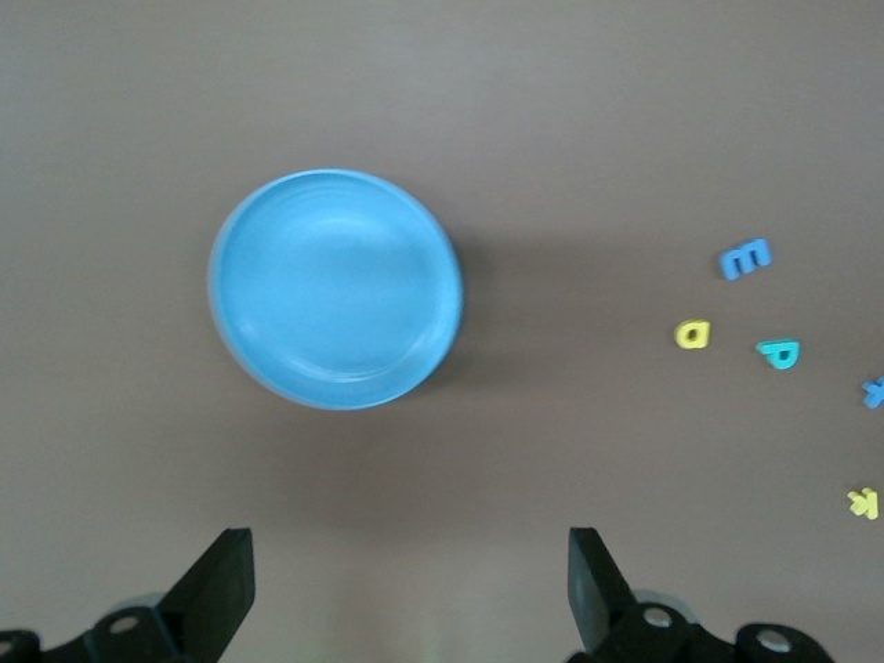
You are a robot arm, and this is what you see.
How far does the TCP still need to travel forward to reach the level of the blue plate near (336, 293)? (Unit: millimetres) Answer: 283mm
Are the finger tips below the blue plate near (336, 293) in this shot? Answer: yes
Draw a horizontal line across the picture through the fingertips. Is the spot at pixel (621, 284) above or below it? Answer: above
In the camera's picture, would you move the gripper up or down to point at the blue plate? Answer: up
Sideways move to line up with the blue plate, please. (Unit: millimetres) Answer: left by 80mm
